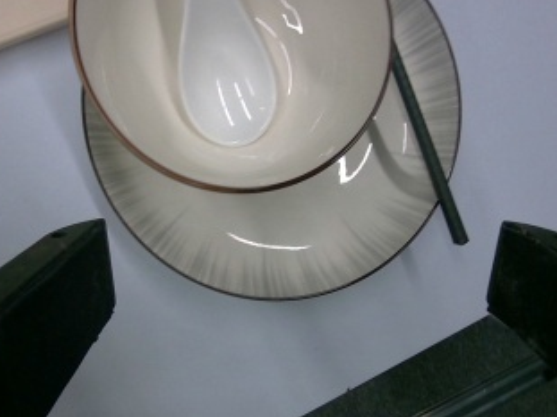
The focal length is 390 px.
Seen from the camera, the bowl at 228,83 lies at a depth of 17.8 cm.
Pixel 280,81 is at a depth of 18.8 cm.
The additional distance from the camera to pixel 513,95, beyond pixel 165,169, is 10.1 cm.
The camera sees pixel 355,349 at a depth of 23.1 cm.
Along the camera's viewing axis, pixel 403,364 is 24.4 cm out.
